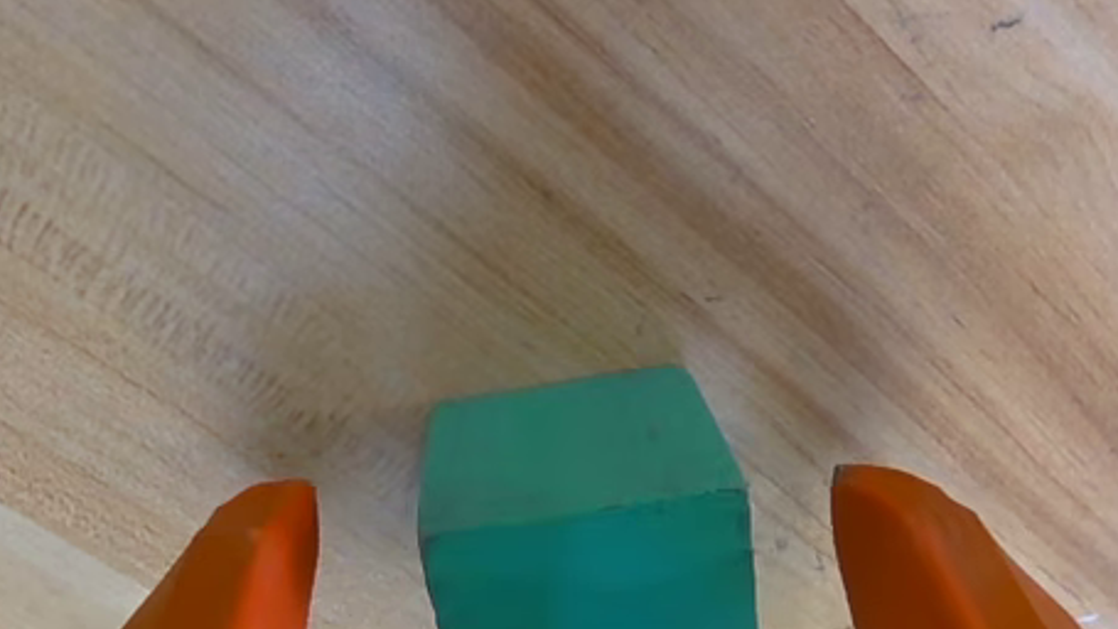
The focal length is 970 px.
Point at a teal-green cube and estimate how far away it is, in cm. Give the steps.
Position in the image: (586, 539)
Opposite edges: (428, 586), (750, 546)
Size in pixels = sqrt((750 - 428)^2 + (586 - 546)^2) = 324 px
True size ≈ 4.0 cm
Distance = focal length * true size / size in pixels = 970 * 4.0 / 324 = 12.0 cm
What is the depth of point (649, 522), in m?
0.117
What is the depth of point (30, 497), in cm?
15.8
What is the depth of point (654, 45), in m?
0.131
